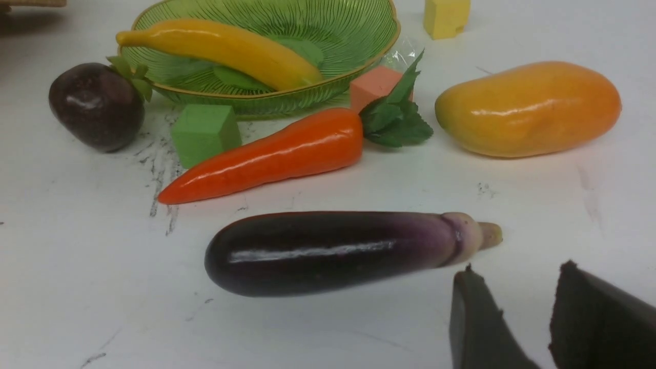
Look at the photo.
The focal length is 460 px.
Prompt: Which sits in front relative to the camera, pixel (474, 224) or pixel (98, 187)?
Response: Pixel (474, 224) is closest.

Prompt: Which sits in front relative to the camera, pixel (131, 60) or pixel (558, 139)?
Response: Pixel (558, 139) is closest.

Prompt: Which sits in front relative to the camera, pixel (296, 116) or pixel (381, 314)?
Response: Pixel (381, 314) is closest.

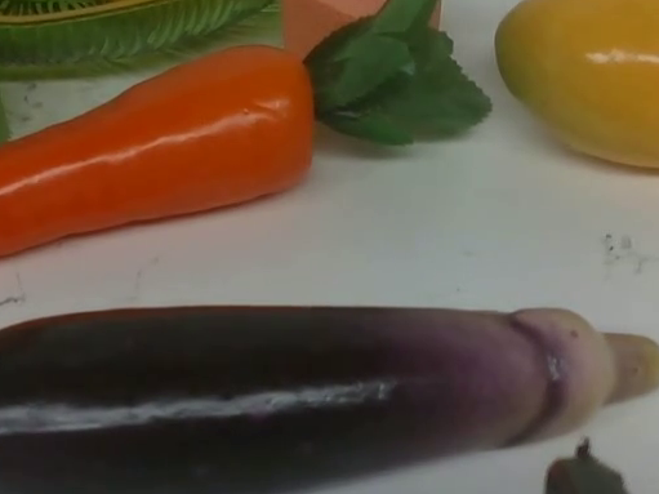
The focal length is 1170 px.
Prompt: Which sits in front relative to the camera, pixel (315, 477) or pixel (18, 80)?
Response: Pixel (315, 477) is closest.

